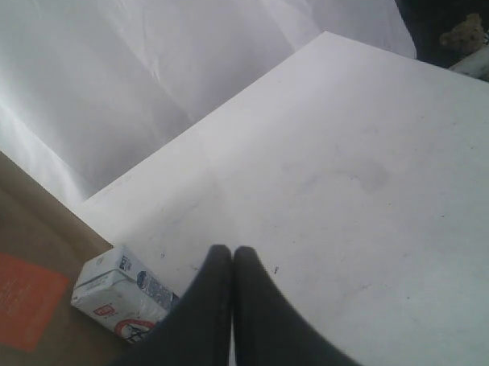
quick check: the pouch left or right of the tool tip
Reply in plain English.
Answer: Easy: left.
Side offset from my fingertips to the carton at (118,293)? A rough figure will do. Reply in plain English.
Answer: Roughly 8 centimetres left.
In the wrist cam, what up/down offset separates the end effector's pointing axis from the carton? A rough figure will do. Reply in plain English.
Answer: Looks like 12 centimetres down.
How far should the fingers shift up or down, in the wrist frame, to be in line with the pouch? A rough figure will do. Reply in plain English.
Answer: Target offset 12 centimetres down.
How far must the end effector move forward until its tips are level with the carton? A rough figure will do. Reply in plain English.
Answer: About 15 centimetres, forward only.
